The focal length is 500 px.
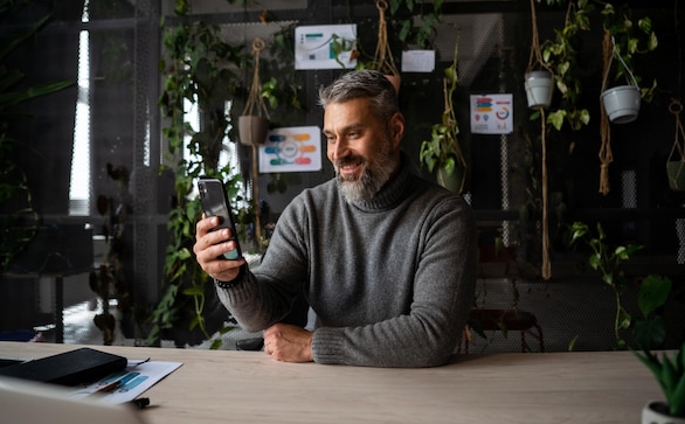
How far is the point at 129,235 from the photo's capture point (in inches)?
115

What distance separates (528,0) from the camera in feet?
8.56

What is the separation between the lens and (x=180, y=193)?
9.08 feet

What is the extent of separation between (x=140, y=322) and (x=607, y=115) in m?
2.77

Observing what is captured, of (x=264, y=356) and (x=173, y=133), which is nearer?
(x=264, y=356)

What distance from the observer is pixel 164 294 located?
2891mm

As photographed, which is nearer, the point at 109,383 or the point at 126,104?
the point at 109,383

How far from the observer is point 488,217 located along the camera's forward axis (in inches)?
105

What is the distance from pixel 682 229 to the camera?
103 inches

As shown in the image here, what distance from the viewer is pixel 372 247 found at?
1.68m

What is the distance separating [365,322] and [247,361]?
48 cm

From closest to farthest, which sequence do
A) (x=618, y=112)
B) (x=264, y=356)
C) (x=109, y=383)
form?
(x=109, y=383) < (x=264, y=356) < (x=618, y=112)

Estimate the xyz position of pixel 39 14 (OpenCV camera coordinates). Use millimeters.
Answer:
(-1807, -1178, 2994)

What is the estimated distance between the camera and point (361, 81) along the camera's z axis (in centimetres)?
164

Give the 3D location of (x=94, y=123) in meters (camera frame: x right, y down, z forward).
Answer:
(-1.47, -0.53, 2.97)

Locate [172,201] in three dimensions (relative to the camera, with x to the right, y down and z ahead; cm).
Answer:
(-97, -6, 287)

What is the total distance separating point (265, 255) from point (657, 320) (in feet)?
5.54

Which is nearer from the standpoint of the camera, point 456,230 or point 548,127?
point 456,230

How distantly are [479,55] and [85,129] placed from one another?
7.55 feet

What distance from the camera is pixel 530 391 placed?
1.06 metres

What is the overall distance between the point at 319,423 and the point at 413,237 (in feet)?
2.65

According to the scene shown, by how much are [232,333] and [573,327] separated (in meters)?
1.88

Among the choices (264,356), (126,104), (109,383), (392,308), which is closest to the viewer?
(109,383)
